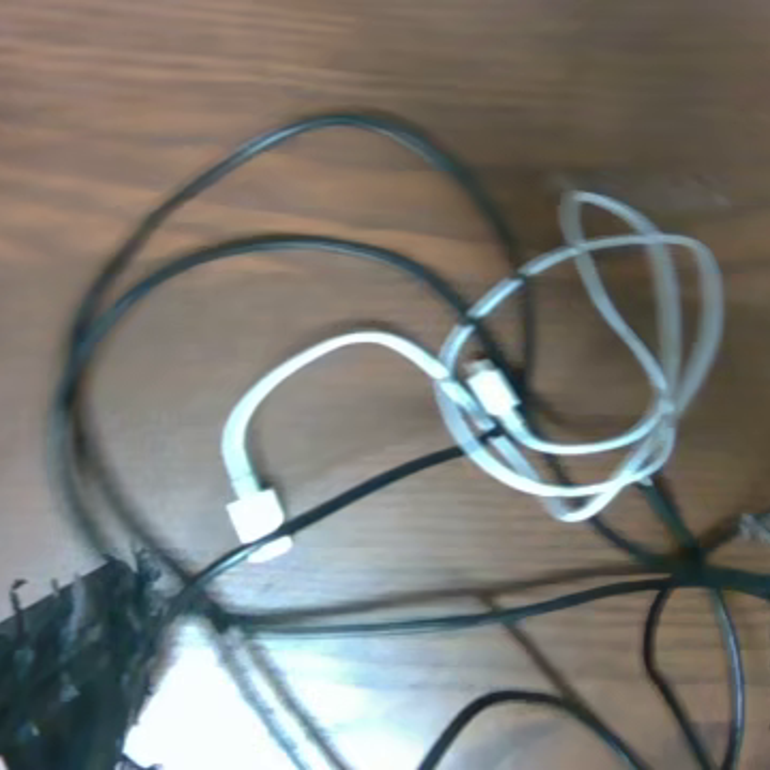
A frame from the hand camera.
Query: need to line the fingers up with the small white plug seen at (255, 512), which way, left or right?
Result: Left
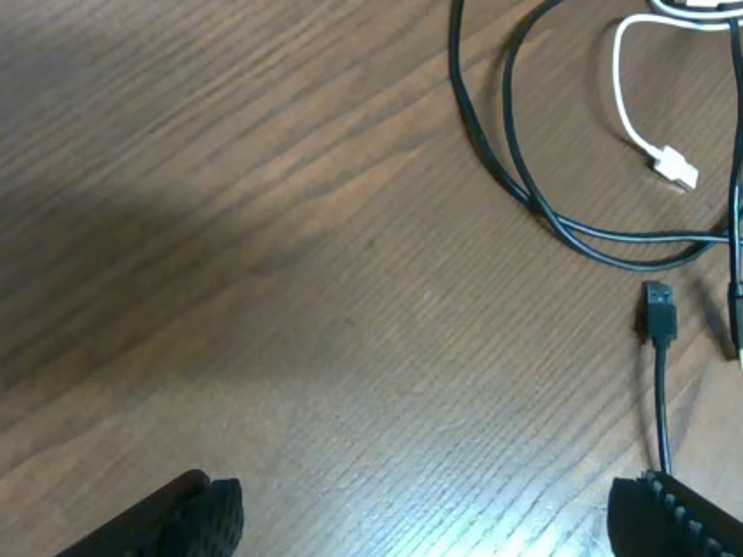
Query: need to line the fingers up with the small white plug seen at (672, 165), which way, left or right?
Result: Right
